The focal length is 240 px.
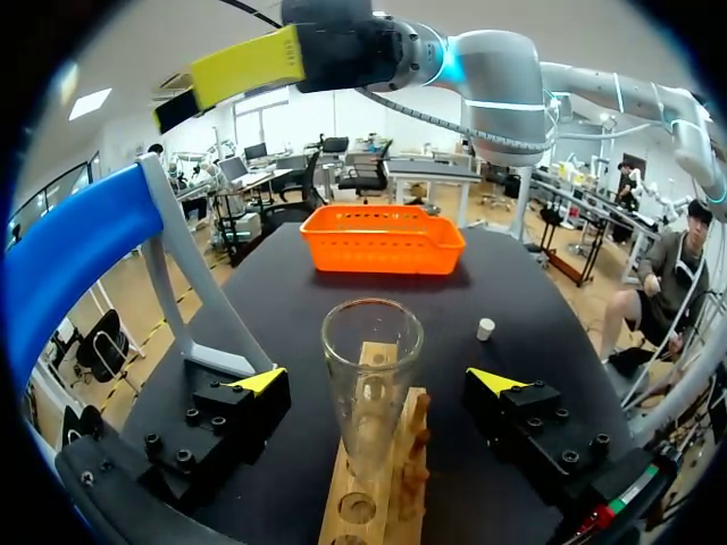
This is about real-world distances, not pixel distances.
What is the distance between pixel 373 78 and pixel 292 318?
328 millimetres

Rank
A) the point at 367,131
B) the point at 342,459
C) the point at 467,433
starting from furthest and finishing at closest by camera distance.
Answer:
the point at 367,131
the point at 467,433
the point at 342,459

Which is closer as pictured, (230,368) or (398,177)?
(230,368)

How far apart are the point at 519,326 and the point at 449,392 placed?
0.17m

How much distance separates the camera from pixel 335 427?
8.52 inches

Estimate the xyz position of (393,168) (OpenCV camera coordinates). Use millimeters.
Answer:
(135, -857, 1640)

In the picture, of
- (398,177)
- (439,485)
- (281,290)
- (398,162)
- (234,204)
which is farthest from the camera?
(234,204)

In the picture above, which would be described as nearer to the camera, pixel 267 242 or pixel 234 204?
pixel 267 242

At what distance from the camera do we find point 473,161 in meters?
4.13

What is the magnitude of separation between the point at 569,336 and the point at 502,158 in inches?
11.73

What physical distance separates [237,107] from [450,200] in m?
5.56

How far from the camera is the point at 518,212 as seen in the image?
203.0 cm

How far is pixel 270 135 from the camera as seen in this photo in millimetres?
4489

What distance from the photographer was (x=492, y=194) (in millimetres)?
4070

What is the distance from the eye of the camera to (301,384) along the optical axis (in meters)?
0.26

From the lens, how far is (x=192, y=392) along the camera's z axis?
22.7 centimetres

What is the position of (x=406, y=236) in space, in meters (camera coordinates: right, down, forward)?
(0.050, -0.078, 0.387)

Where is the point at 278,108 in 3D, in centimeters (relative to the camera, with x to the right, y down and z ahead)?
(-220.2, -402.2, 409.6)

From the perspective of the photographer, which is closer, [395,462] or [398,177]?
[395,462]

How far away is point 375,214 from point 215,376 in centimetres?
43.8

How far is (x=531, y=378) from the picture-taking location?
248 mm

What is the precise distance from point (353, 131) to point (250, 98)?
281.1 centimetres

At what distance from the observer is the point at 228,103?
3883 millimetres
